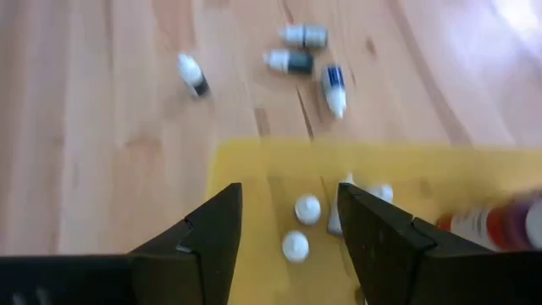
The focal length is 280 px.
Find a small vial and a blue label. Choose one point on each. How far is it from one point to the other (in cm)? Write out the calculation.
Small vial: pixel (289, 62), depth ≈ 25.4 cm
Blue label: pixel (334, 70), depth ≈ 24.7 cm
Offset across the image ≈ 4.1 cm
Depth offset = 25.4 - 24.7 = 0.7 cm
Straight-line distance = sqrt(offset across the image^2 + depth offset^2) = sqrt(4.1^2 + 0.7^2) = 4.2 cm
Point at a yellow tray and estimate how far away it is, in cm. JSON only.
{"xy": [445, 179], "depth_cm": 23.1}
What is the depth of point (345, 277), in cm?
20.9
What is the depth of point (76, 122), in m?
0.257
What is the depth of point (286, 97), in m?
0.260
